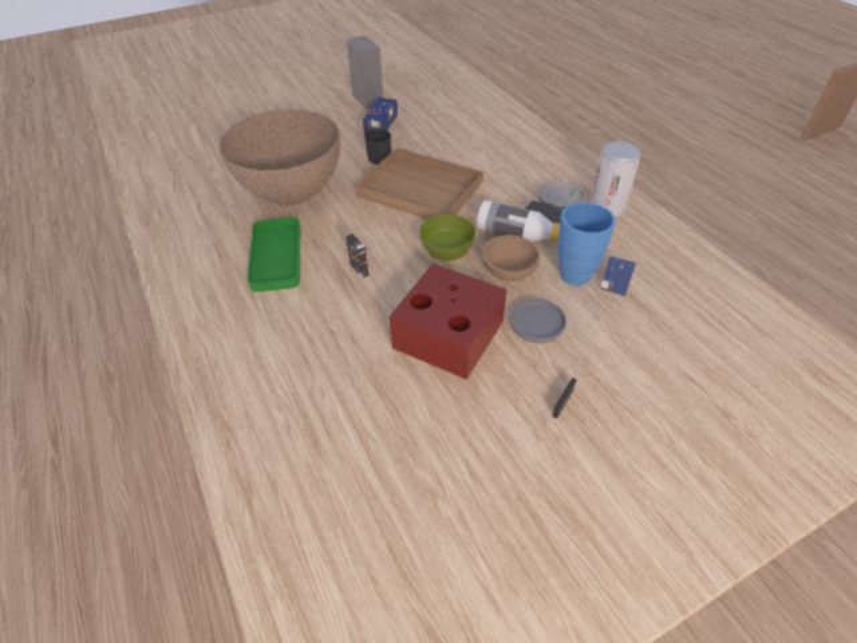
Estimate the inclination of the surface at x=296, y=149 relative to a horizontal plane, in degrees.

56

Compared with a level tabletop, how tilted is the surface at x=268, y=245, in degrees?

0

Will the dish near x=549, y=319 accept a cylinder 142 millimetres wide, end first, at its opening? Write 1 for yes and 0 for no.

0

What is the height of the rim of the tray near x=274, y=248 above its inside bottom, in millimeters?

16

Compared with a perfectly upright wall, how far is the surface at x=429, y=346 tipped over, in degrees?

0

